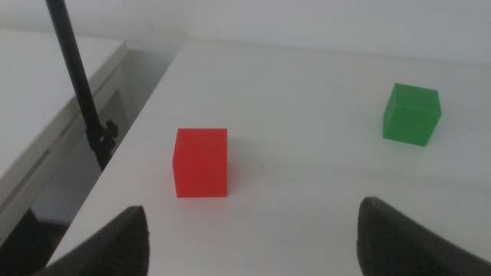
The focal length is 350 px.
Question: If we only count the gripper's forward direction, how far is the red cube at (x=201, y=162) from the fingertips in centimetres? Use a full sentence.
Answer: The approach-axis offset between the TCP and the red cube at (x=201, y=162) is 18.8 cm.

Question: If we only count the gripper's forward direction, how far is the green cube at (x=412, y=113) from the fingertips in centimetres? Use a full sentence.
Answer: The approach-axis offset between the TCP and the green cube at (x=412, y=113) is 28.4 cm.

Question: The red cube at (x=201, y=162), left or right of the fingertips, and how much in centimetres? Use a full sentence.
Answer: Seen from the wrist camera, the red cube at (x=201, y=162) is offset from the fingertips by 4.4 cm to the left.

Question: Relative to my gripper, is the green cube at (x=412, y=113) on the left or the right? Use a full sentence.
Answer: With respect to the fingers, the green cube at (x=412, y=113) is located on the right.

